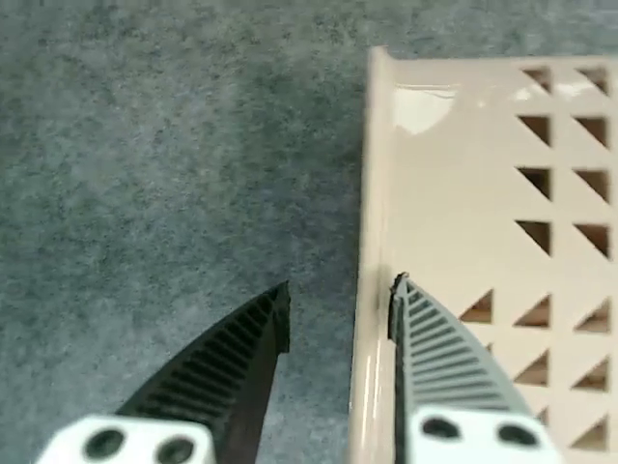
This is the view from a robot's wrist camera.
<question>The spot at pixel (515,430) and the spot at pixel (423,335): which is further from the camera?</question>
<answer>the spot at pixel (423,335)</answer>
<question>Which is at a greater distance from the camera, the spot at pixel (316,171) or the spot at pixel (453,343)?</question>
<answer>the spot at pixel (316,171)</answer>
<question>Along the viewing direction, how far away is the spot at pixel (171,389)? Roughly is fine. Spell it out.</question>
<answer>eighty-eight millimetres</answer>
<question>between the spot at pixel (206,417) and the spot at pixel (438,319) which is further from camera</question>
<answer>the spot at pixel (438,319)</answer>
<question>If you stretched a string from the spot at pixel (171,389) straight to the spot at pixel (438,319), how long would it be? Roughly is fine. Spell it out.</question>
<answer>sixty-four millimetres</answer>
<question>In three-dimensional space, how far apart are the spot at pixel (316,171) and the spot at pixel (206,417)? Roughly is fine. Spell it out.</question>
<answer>one hundred twenty-eight millimetres</answer>
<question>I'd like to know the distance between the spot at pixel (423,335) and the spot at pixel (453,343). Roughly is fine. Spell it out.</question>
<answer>seven millimetres</answer>
